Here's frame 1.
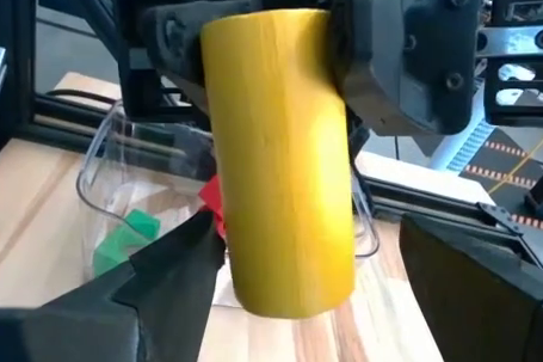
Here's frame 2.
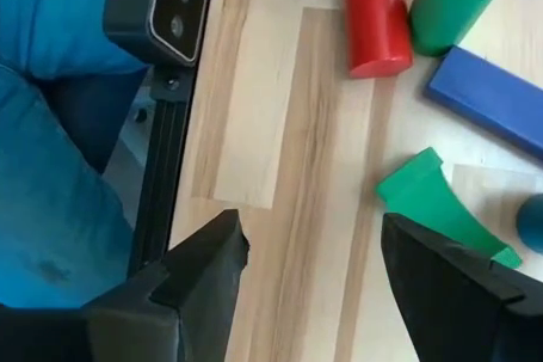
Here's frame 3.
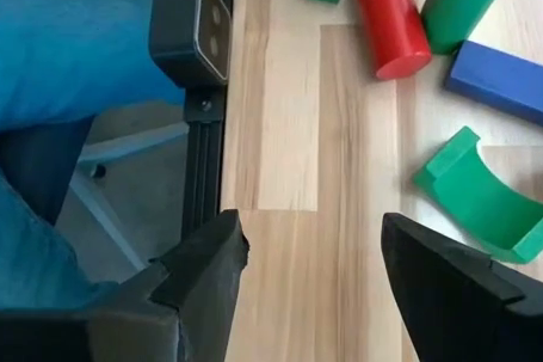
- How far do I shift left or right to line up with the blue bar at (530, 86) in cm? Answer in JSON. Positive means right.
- {"right_cm": 11.6}
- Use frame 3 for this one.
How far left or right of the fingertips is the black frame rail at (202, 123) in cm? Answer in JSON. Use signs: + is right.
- {"right_cm": -5.5}
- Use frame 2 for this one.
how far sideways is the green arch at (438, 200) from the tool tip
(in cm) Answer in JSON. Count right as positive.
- {"right_cm": 6.3}
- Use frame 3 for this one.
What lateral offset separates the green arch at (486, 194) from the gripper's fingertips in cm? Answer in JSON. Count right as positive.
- {"right_cm": 9.1}
